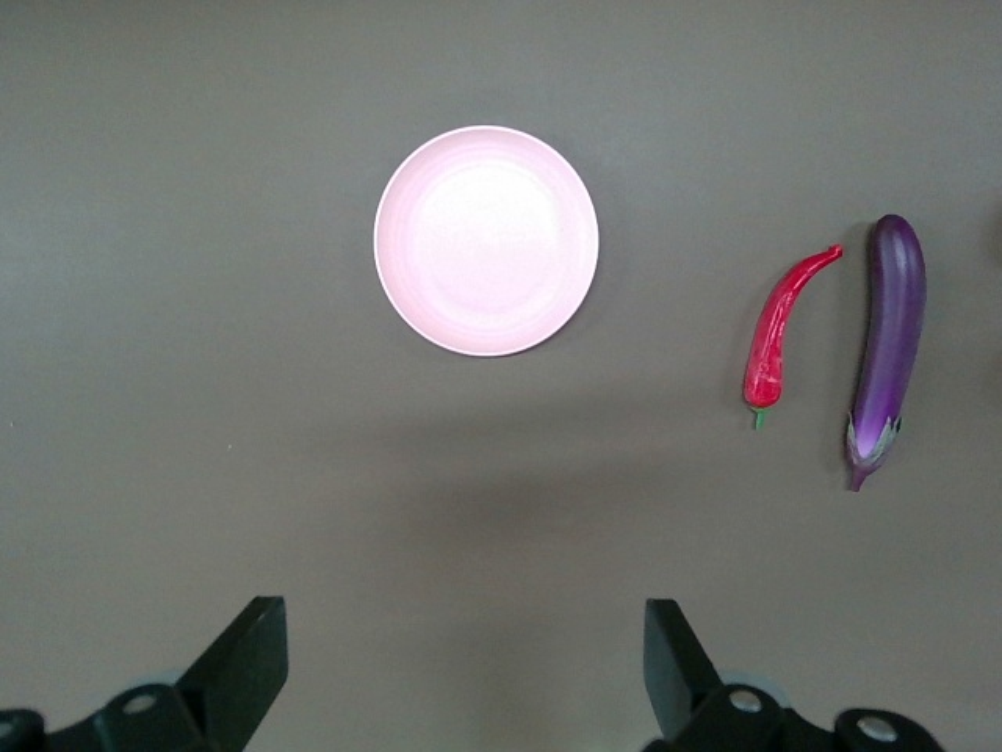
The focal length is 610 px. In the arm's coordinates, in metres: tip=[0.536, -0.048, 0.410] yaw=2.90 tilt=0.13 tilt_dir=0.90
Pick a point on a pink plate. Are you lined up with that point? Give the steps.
Pink plate: at (487, 240)
Spot straight below the gripper: (518, 358)
Gap right in the picture ≈ -0.027 m
Gap up in the picture ≈ 0.109 m
Picture right, in the arm's axes = (cos(yaw), sin(yaw)) = (cos(2.90), sin(2.90)) = (-0.971, 0.239)
Picture up, in the arm's axes = (-sin(yaw), cos(yaw)) = (-0.239, -0.971)
Move = gap right × picture right + gap up × picture up = -0.027 × (-0.971, 0.239) + 0.109 × (-0.239, -0.971) = (0.000, -0.112) m
Goal = tip + move = (0.536, -0.048) + (0.000, -0.112) = (0.536, -0.160) m
Length of the move = √(0.000² + (-0.112)²) = 0.112 m
Lined up (within 0.02 m)? 0.112 ≥ 0.02, so no
